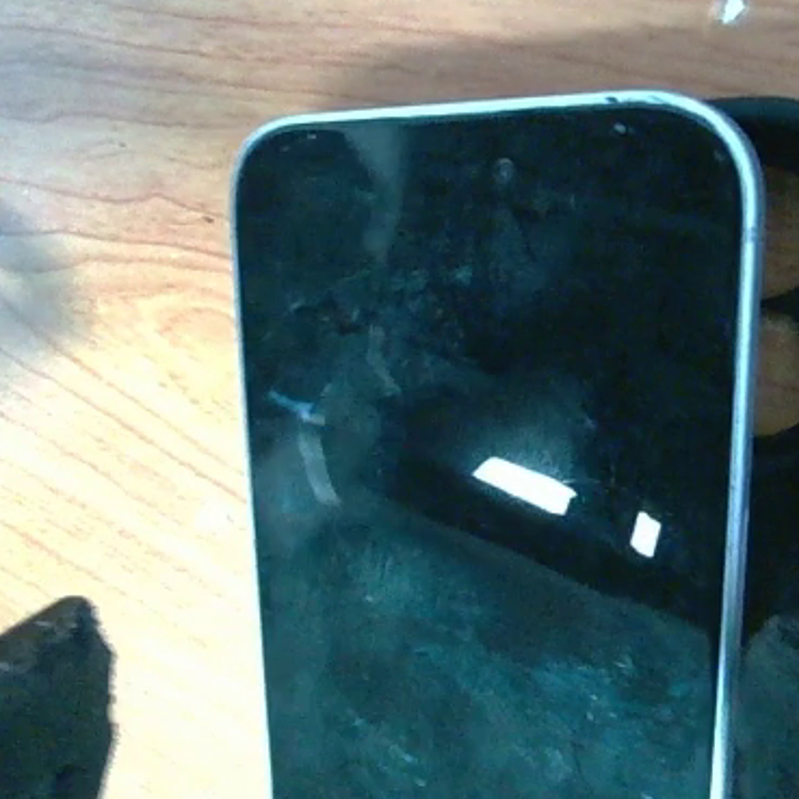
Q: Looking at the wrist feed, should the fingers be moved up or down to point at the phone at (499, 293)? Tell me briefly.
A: Up, in the camera frame.
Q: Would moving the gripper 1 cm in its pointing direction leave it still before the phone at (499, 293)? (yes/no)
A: yes
